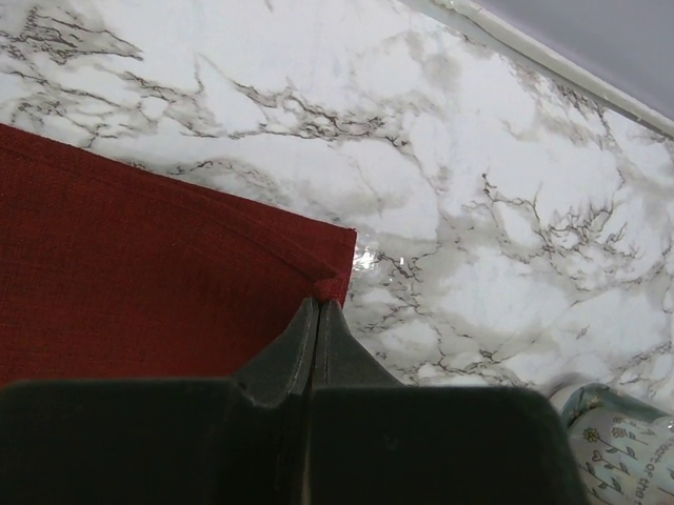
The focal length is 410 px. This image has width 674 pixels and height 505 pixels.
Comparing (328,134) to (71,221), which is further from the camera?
(328,134)

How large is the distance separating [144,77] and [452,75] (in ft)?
0.56

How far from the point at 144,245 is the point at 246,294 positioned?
0.05 metres

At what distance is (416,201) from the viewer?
0.25 metres

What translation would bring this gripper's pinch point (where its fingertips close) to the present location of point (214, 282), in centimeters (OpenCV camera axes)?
(-5.1, -0.7, 4.1)

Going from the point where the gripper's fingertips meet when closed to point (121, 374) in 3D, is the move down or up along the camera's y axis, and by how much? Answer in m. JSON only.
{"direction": "down", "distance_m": 0.033}

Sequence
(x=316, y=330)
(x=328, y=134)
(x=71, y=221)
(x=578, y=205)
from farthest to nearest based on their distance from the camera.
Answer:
(x=578, y=205) → (x=328, y=134) → (x=71, y=221) → (x=316, y=330)

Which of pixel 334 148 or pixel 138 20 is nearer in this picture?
pixel 138 20

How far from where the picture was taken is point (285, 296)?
0.673 ft

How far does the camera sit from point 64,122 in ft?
0.54

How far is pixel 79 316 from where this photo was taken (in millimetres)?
170

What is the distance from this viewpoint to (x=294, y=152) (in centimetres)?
20.8

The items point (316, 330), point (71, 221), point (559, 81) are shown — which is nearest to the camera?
point (316, 330)

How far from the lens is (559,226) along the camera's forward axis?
308mm

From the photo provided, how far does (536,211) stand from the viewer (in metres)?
0.29

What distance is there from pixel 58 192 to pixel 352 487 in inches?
7.01

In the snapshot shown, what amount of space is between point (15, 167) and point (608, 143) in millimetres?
379

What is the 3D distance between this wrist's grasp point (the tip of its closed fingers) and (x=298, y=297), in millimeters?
60

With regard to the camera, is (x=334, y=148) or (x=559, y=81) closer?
(x=334, y=148)

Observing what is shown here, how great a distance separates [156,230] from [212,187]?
0.107 ft

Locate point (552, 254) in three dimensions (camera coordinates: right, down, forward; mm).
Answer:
(160, -3, 308)

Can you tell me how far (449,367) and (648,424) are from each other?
0.18m

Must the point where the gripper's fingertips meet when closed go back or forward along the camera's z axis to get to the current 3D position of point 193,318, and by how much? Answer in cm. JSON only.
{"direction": "forward", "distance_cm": 4.0}

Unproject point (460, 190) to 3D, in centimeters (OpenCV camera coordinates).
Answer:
(7.6, -4.2, 26.0)

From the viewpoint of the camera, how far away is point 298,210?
0.700ft

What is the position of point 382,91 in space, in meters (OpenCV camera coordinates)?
(0.024, -0.092, 0.227)

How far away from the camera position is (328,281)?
212 mm
